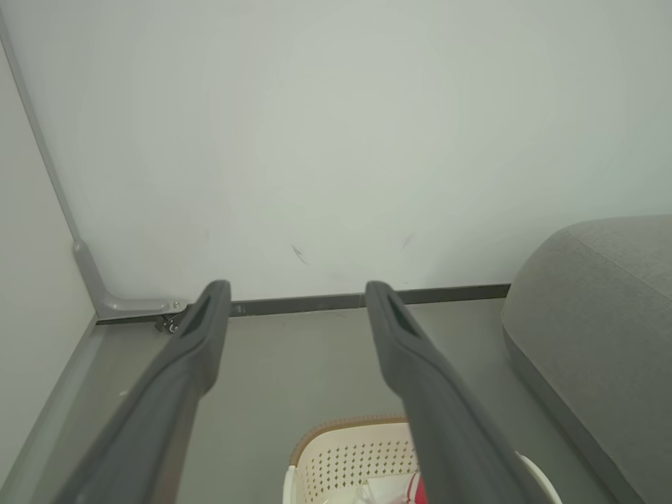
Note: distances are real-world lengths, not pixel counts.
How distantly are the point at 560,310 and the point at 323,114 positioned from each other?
0.555m

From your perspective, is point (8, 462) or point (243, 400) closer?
point (8, 462)

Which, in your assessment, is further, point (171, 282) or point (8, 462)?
point (171, 282)

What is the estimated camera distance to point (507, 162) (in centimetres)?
80.4

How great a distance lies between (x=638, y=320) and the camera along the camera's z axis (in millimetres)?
470

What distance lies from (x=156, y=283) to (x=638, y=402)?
92.3 centimetres

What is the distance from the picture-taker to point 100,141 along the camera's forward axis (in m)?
0.640

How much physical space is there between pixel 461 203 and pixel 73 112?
84.5cm

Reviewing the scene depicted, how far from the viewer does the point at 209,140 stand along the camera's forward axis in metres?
0.676

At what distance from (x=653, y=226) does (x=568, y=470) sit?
0.435m

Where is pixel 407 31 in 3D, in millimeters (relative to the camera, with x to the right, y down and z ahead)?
(130, -404, 642)

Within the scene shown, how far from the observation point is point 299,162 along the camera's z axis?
729 millimetres

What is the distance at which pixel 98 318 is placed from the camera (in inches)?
29.15

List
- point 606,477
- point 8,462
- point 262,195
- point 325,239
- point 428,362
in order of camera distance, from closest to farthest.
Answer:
point 428,362, point 8,462, point 606,477, point 262,195, point 325,239

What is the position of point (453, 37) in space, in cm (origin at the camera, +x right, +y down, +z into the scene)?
(21.7, -40.0, 65.9)

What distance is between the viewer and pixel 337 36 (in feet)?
2.064

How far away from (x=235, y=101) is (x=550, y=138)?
68.1cm

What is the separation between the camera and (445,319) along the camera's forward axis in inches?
35.92

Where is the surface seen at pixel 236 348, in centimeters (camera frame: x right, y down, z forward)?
(-23.8, 23.1, 78.3)

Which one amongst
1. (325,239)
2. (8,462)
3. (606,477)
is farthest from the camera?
(325,239)

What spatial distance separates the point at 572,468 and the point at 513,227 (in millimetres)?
535

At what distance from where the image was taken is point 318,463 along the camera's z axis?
47.8 centimetres

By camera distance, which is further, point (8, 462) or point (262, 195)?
point (262, 195)
